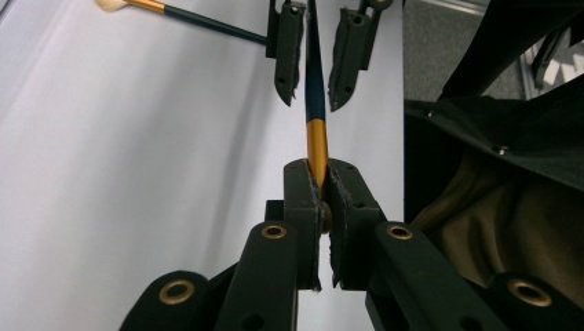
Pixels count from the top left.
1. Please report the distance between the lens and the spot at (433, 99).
100.9 cm.
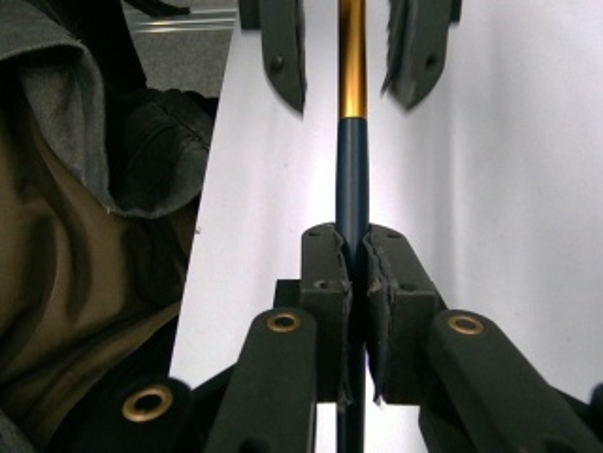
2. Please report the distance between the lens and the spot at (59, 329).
28.2 cm.
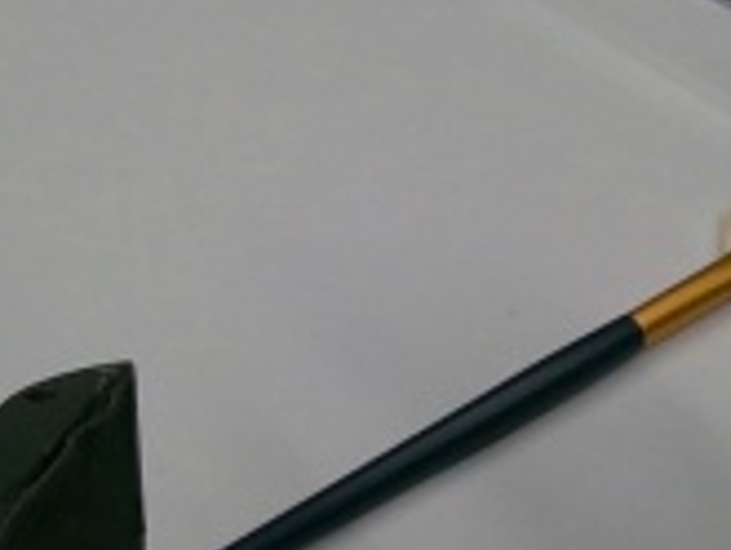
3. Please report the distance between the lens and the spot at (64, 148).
23.9 cm.
